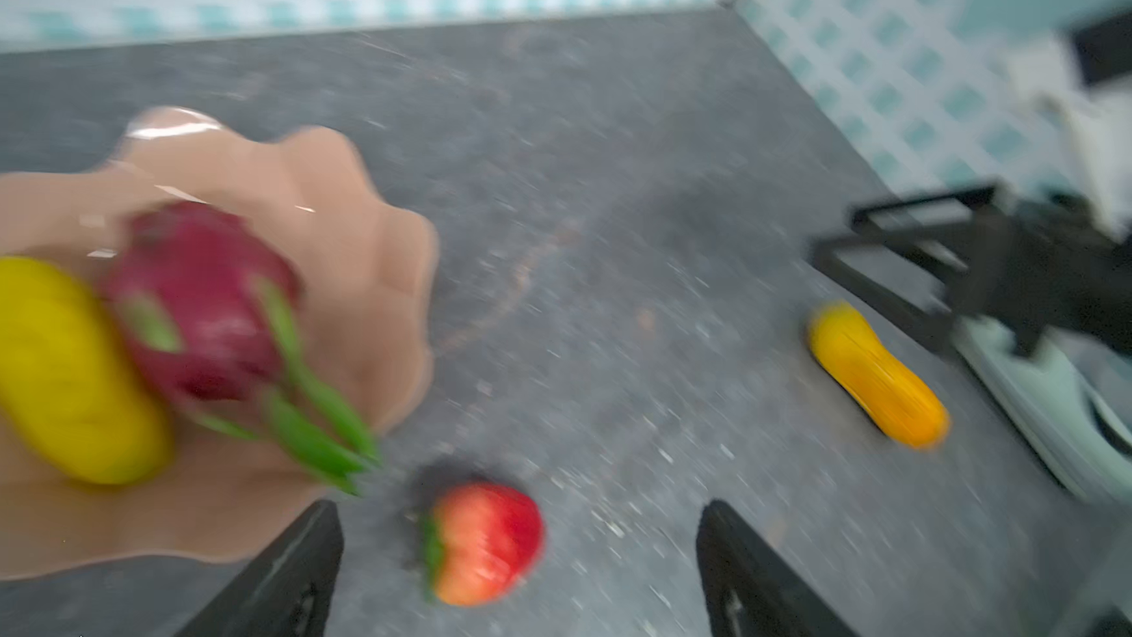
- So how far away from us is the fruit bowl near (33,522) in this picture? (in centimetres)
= 18.8
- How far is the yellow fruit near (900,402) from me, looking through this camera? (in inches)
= 14.2
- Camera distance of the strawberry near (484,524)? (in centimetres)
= 23.5
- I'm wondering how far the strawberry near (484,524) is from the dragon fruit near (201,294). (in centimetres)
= 18.1
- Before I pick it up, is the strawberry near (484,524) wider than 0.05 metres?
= Yes.
